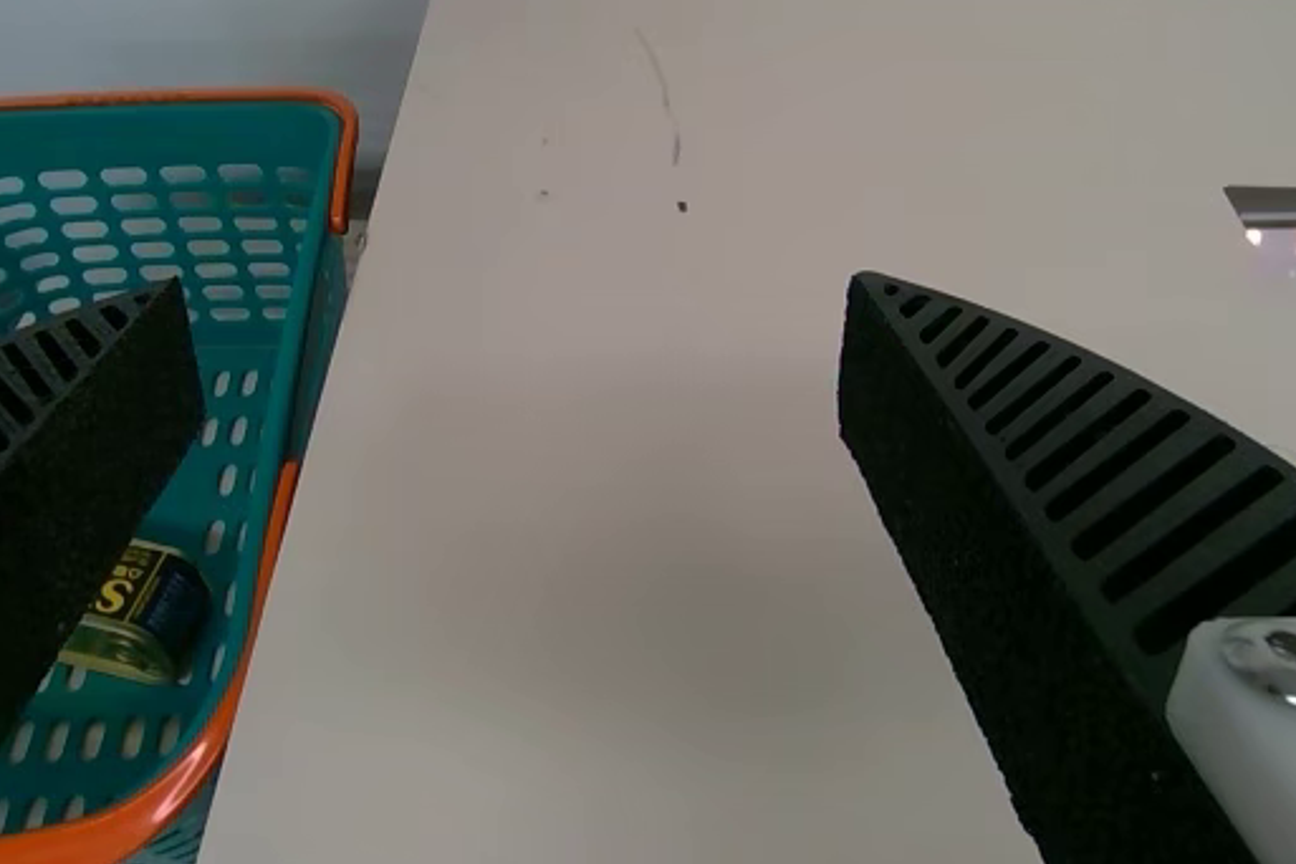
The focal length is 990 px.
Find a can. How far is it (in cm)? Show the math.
Location: (140, 625)
Edges: (113, 673), (183, 556)
Size in the image = √((183 − 113)² + (673 − 556)²) = 136 px
Actual size ≈ 6.9 cm
Depth = focal length × actual size / size in the image = 990 × 6.9 / 136 = 50.2 cm
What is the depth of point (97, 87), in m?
0.712
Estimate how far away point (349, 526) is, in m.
0.314
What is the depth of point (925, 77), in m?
0.468
